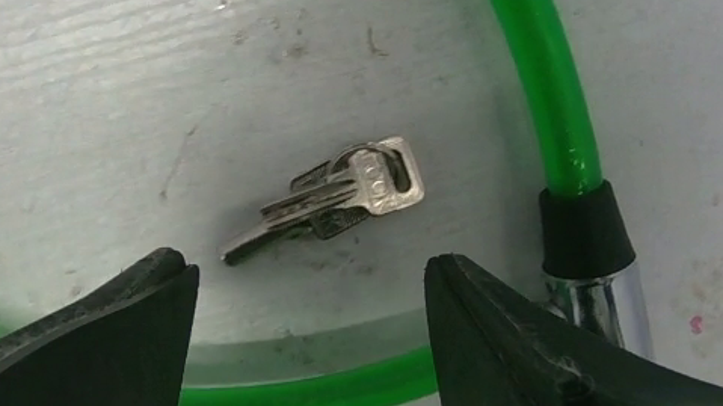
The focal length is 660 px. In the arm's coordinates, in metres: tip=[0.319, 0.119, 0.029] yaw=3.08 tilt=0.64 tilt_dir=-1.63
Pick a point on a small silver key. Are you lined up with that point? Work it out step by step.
Small silver key: pixel (363, 186)
Where the gripper would land if lowered straight down: (307, 234)
Gap right in the picture ≈ 0.014 m
Gap up in the picture ≈ 0.013 m
Picture right, in the arm's axes = (cos(yaw), sin(yaw)) = (cos(3.08), sin(3.08)) = (-0.998, 0.062)
Picture up, in the arm's axes = (-sin(yaw), cos(yaw)) = (-0.062, -0.998)
Move = gap right × picture right + gap up × picture up = 0.014 × (-0.998, 0.062) + 0.013 × (-0.062, -0.998) = (-0.015, -0.012) m
New position = tip + move = (0.319, 0.119) + (-0.015, -0.012) = (0.304, 0.107) m
Length of the move = √((-0.015)² + (-0.012)²) = 0.019 m
Lined up (within 0.02 m)? 0.019 < 0.02, so yes
